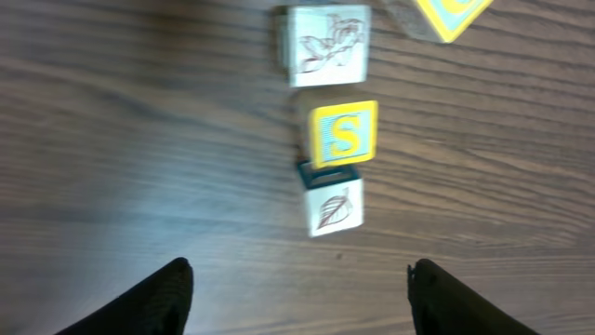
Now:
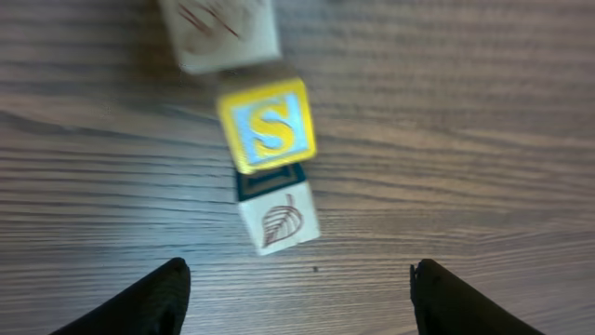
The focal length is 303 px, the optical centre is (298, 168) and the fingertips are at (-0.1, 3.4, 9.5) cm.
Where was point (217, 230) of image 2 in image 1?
[267, 213]
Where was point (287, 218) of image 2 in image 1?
[340, 207]
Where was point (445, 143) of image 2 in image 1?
[460, 161]
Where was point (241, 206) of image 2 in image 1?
[308, 193]
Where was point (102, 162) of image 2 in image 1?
[191, 147]
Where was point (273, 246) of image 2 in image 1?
[323, 229]
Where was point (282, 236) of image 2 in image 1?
[332, 222]
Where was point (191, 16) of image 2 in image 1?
[309, 44]
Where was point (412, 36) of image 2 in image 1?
[449, 73]
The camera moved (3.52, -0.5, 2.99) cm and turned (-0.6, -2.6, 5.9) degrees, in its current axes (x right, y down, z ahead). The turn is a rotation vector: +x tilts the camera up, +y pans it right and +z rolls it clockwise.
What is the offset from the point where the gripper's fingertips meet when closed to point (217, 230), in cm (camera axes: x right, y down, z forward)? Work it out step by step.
Match in image 1: (267, 213)
Lens distortion: small
Without the rotation = (267, 213) rotated by (0.6, 2.6, -5.9) degrees = (285, 212)
Parallax in x = 285 − 217 = 68 px
Pixels from centre = 285 − 298 = -13 px
Depth = (focal length × move right − pixels from centre × move ahead) ÷ parallax = (303 × 3.52 − (-13) × 2.99) ÷ 68 = (1066.56 − (-38.87)) ÷ 68 = 1105.43 ÷ 68 = 16.3 cm
Right of the camera = (x − centre x) × depth ÷ focal length = (217 − 298) × 16.3 ÷ 303 = -4.4 cm
Down from the camera = (y − centre y) × depth ÷ focal length = (230 − 168) × 16.3 ÷ 303 = 3.3 cm
From the fingertips = (right, down, depth) − fingertips = (-4.4, 3.3, 16.3) − (-0.1, 3.4, 9.5) = (-4.3, -0.1, 6.8) cm
Between the fingers? no
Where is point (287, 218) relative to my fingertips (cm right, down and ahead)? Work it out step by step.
Match in image 1: (340, 207)
Lens distortion: small
Without the rotation = (340, 207) rotated by (0.6, 2.6, -5.9) degrees = (358, 199)
Parallax in x = 358 − 287 = 71 px
Pixels from centre = 358 − 298 = 60 px
Depth = (focal length × move right − pixels from centre × move ahead) ÷ parallax = (303 × 3.52 − 60 × 2.99) ÷ 71 = (1066.56 − 179.4) ÷ 71 = 887.16 ÷ 71 = 12.5 cm
Right of the camera = (x − centre x) × depth ÷ focal length = (287 − 298) × 12.5 ÷ 303 = -0.5 cm
Down from the camera = (y − centre y) × depth ÷ focal length = (218 − 168) × 12.5 ÷ 303 = 2.1 cm
From the fingertips = (right, down, depth) − fingertips = (-0.5, 2.1, 12.5) − (-0.1, 3.4, 9.5) = (-0.4, -1.3, 3.0) cm
Between the fingers? no
